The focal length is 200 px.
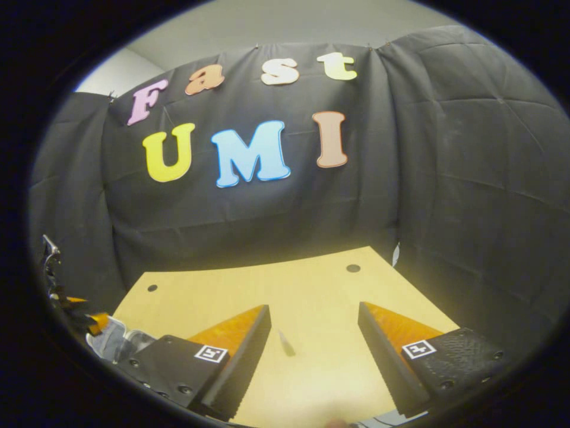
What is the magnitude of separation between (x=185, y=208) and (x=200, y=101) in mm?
565

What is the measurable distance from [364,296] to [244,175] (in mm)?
674

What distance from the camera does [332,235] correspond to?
885mm

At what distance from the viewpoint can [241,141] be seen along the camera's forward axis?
757 mm

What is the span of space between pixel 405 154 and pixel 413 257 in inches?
22.49

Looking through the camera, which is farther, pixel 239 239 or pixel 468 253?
pixel 239 239

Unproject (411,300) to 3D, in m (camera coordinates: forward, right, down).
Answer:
(0.415, 0.355, 0.270)

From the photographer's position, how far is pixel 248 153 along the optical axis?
77.2 centimetres

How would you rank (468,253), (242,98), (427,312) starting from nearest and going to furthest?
(427,312)
(468,253)
(242,98)

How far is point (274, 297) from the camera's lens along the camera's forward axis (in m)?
0.53

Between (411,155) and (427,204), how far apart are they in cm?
26.2

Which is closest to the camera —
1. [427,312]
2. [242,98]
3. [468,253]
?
[427,312]

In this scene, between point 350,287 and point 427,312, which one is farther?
point 350,287

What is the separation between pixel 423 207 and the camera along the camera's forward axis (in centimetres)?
71.0

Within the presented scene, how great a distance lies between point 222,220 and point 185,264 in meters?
0.34

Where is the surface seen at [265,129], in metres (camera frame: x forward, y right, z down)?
(0.753, -0.090, -0.401)

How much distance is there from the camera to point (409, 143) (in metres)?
0.70

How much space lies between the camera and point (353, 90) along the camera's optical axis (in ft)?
2.38

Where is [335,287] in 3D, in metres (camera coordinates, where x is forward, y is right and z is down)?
(0.543, 0.153, 0.251)

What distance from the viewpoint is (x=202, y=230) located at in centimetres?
83.3

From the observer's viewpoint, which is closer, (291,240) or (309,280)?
(309,280)

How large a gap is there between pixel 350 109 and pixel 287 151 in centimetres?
38.0

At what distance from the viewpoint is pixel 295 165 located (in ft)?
2.62
